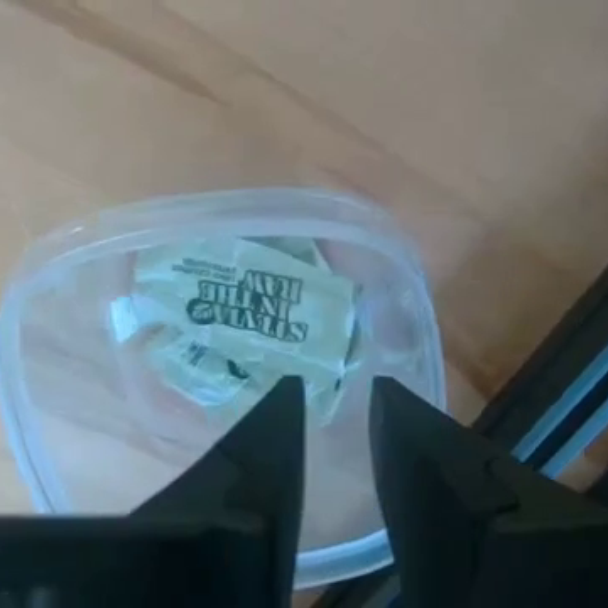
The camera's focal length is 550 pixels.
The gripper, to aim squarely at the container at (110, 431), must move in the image down.
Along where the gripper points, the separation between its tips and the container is 5.9 cm.
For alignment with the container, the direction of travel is left.
